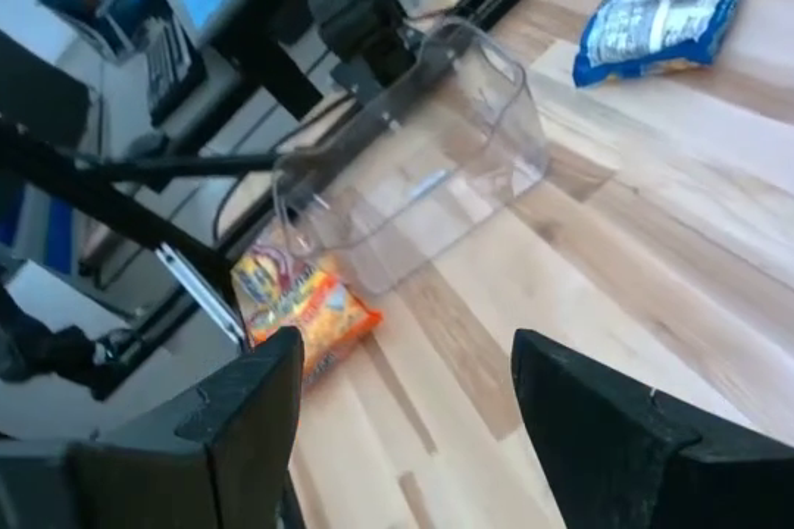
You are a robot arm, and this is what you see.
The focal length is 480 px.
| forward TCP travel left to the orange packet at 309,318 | 34.5 centimeters |
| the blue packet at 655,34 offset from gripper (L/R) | right: 23.2 centimeters |
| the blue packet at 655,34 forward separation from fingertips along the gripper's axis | 35.3 centimeters |
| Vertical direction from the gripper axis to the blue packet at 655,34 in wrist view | up |
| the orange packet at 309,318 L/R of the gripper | left |
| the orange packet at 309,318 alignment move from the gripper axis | left: 7.3 centimeters, down: 16.5 centimeters |
